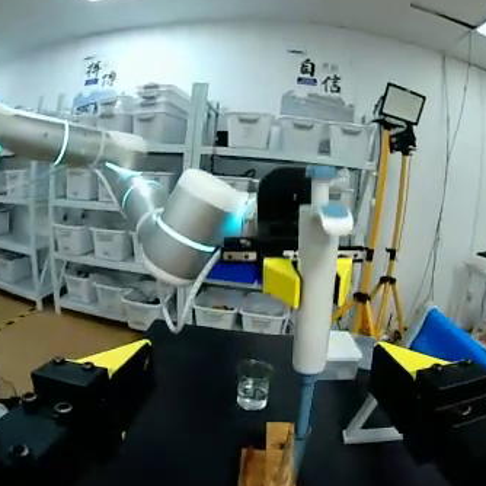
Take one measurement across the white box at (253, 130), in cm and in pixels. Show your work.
True span ≈ 26.4 cm
Opposite edges: (227, 130), (269, 130)
Span in pixels = 269 − 227 = 42 px
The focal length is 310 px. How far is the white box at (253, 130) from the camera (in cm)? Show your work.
Depth = focal length × true span ÷ span in pixels = 310 × 26.4 ÷ 42 = 194.9 cm
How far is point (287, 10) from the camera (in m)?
2.01
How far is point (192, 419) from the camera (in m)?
0.47
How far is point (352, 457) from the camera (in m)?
0.40
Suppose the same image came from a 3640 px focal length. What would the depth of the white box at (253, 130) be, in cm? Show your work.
Depth = focal length × true span ÷ span in pixels = 3640 × 26.4 ÷ 42 = 2288.0 cm
